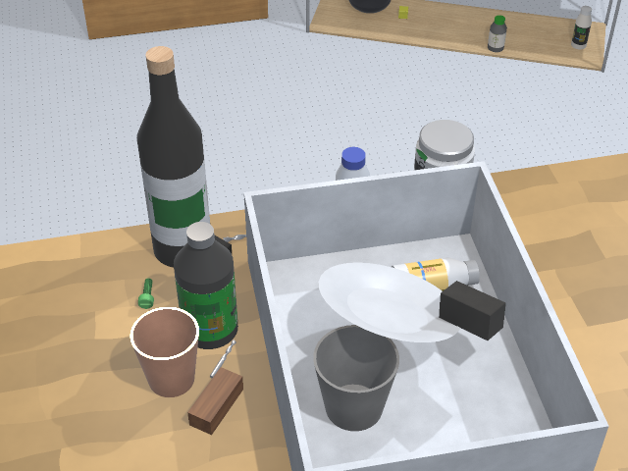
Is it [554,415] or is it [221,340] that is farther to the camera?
[221,340]

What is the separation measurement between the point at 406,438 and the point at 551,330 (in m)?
0.20

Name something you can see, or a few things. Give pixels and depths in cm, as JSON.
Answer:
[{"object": "bottle", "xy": [207, 286], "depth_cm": 117.6}, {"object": "block", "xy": [472, 310], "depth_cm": 114.7}]

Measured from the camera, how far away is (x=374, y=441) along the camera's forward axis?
3.804 ft

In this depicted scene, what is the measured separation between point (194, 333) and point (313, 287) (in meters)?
0.20

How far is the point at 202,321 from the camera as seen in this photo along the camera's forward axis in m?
1.22

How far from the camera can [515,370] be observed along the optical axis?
1.23 meters

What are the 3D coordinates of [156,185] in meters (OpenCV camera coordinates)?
(-0.186, -0.058, 1.252)

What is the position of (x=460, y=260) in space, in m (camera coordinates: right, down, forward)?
(0.187, 0.032, 1.353)

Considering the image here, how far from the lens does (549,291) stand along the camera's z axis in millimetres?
1319

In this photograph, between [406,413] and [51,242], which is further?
[51,242]

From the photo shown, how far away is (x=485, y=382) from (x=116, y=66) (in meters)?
2.02

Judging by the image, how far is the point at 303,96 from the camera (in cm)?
288.6

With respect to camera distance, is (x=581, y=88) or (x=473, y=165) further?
(x=581, y=88)

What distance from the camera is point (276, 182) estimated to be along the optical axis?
8.663ft

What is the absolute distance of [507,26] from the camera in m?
3.12

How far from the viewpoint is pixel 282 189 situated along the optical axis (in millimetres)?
1273

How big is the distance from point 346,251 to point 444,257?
0.13m
